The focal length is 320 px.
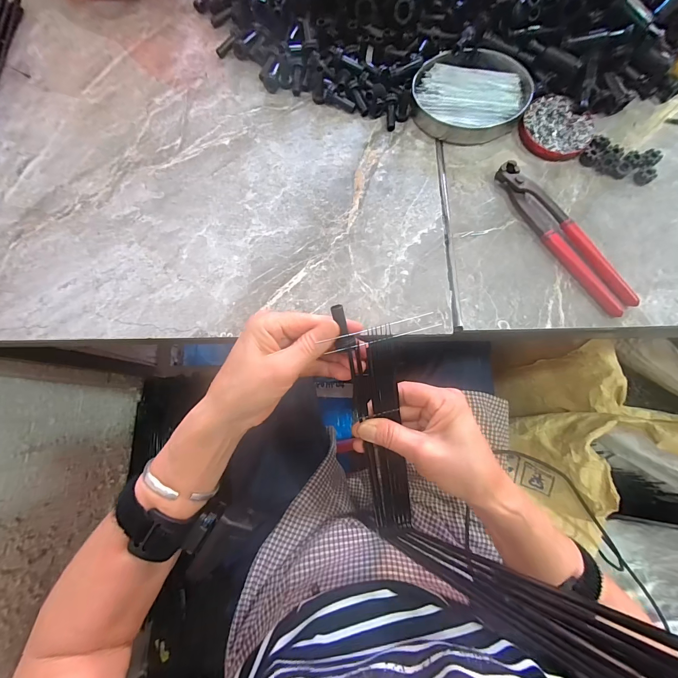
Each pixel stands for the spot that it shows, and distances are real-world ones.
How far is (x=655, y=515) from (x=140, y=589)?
0.877 metres

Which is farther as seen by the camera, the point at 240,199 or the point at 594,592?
the point at 240,199

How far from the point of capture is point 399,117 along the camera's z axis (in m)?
0.386

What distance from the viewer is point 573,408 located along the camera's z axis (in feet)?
1.683

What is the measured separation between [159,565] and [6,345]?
0.519m

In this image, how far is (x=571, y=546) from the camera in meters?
0.265

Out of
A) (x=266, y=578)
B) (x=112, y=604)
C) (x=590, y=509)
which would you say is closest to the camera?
(x=112, y=604)

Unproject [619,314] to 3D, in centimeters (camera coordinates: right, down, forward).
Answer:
(28.5, -2.5, 32.2)

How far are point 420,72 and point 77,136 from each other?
417 mm

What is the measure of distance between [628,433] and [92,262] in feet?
2.481

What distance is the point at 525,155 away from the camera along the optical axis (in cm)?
38.0

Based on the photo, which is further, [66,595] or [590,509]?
[590,509]

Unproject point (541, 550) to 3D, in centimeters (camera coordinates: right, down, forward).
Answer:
(15.7, 16.4, 24.6)

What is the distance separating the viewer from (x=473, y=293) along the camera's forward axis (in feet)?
1.115

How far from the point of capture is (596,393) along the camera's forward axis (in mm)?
475

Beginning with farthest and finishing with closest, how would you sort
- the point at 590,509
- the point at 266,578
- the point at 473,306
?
the point at 590,509 → the point at 266,578 → the point at 473,306

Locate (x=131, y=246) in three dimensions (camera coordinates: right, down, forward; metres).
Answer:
(-0.230, -0.103, 0.351)

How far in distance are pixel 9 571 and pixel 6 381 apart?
12.66 inches

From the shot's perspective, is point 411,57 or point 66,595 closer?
point 66,595

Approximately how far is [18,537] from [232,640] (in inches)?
18.84

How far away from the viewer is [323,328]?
25.3cm

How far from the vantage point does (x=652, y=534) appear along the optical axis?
56.1cm

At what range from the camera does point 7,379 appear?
53.5 centimetres
